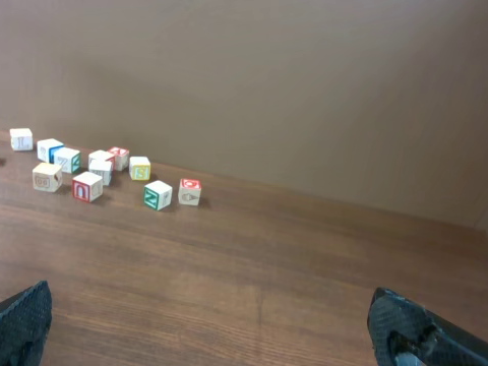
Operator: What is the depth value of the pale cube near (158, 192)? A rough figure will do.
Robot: about 47 cm
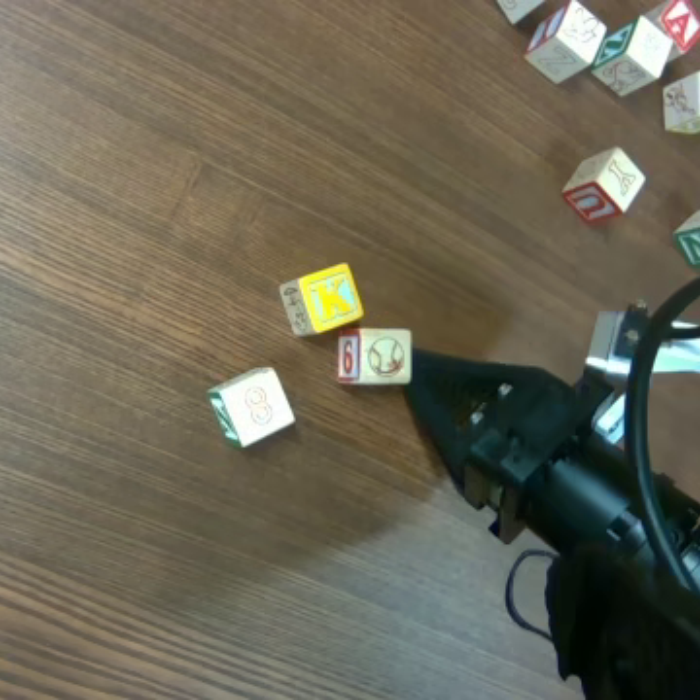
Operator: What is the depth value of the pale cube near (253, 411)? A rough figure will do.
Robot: about 31 cm
